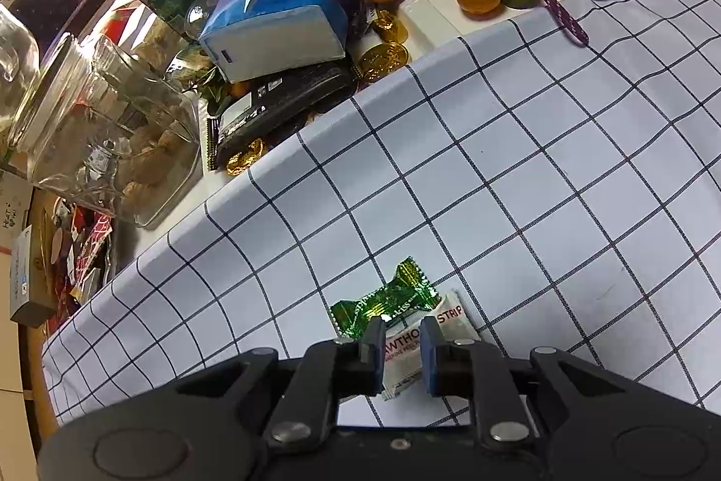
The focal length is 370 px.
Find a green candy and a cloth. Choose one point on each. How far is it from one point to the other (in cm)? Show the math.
Green candy: pixel (411, 290), depth ≈ 20.2 cm
Cloth: pixel (599, 200), depth ≈ 18.7 cm
Offset in the image plane ≈ 11.6 cm
Depth offset = 20.2 − 18.7 = 1.5 cm
Straight-line distance = √(offset in the image plane² + depth offset²) = √(11.6² + 1.5²) = 11.7 cm
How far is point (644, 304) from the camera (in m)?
0.164
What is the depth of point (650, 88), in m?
0.186
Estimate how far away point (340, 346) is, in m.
0.094
